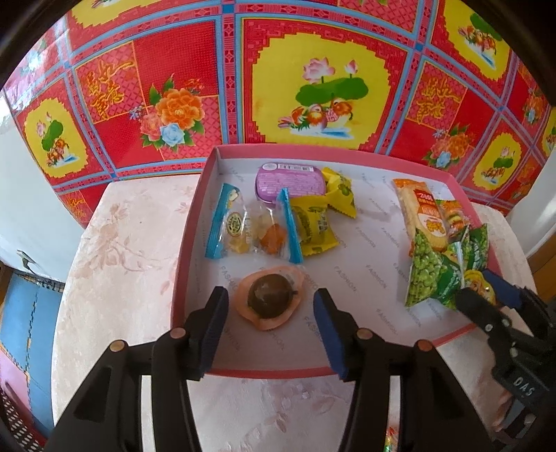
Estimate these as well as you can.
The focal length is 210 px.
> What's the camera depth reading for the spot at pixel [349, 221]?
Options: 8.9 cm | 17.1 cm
17.1 cm
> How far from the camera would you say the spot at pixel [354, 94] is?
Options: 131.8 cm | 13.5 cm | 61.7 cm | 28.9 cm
13.5 cm
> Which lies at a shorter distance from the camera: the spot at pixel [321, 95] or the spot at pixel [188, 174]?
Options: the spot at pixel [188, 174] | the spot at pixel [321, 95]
the spot at pixel [321, 95]
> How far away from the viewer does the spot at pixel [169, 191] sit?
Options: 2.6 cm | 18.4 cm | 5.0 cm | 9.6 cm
18.4 cm
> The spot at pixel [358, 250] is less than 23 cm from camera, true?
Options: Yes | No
Yes
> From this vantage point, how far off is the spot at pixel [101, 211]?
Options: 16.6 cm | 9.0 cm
16.6 cm
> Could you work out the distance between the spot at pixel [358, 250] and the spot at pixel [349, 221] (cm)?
2.9 cm
